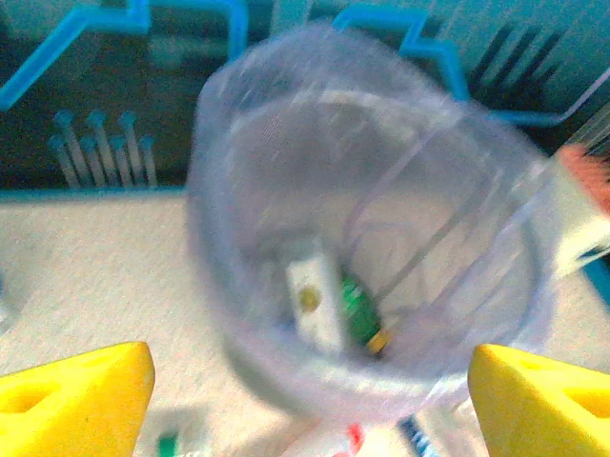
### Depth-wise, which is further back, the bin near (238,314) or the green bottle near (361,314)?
The green bottle

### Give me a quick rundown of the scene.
A round bin with a translucent liner sits on a pale speckled surface, holding a white item and a green one with a yellowish end. Two yellow gripper fingers come in at the lower corners, and there's a dark panel with blue circuit-like lines behind the bin. More small items lie around the bin, mostly blurred or cut off.

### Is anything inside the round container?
Yes, a few items

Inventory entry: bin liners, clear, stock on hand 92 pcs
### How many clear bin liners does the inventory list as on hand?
The inventory lists 92 pcs on hand.

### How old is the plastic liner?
The photo can't show the liner's age.

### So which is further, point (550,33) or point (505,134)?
Point (550,33)

